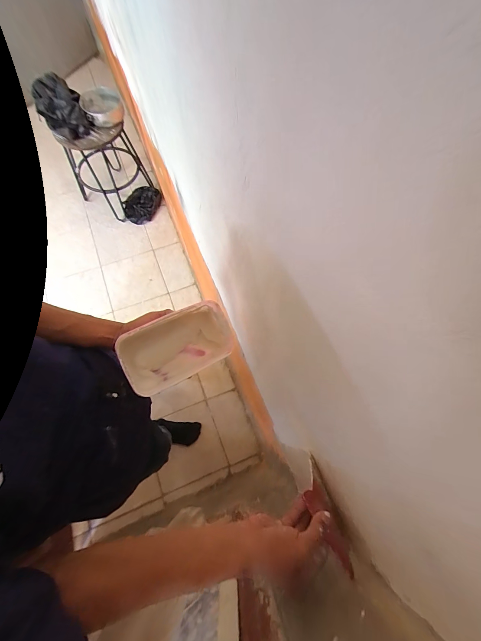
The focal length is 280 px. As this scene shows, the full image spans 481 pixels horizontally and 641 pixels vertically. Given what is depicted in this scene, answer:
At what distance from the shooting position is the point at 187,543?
0.334m

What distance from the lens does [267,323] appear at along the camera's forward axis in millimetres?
428

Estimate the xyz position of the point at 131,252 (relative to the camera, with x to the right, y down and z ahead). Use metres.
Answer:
(-0.689, -0.430, 1.746)

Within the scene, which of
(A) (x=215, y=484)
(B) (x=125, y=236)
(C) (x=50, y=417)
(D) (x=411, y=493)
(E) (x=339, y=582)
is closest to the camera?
(D) (x=411, y=493)

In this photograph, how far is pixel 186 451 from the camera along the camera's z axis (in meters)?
1.291

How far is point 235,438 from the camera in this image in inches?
50.78

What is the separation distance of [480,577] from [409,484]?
0.262ft

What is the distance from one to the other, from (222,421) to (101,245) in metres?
1.319

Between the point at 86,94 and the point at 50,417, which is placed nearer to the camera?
the point at 50,417

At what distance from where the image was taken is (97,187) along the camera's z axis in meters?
1.545

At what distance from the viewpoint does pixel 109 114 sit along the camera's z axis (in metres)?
1.304

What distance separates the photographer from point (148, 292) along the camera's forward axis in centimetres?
155.7

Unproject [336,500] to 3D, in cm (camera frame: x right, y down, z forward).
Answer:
(13.4, 25.3, 39.0)

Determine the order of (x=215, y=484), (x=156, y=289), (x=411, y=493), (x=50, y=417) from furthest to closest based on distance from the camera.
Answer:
1. (x=156, y=289)
2. (x=215, y=484)
3. (x=50, y=417)
4. (x=411, y=493)

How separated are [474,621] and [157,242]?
1.778 metres

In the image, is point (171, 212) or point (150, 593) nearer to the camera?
point (150, 593)

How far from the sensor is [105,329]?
1.648ft

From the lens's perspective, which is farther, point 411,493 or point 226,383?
point 226,383

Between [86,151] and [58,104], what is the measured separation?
0.189m

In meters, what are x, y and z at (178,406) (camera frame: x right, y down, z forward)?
(-0.300, 0.418, 1.349)

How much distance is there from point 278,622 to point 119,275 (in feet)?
5.163

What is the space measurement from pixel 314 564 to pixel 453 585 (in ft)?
0.452

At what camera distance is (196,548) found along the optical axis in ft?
1.072
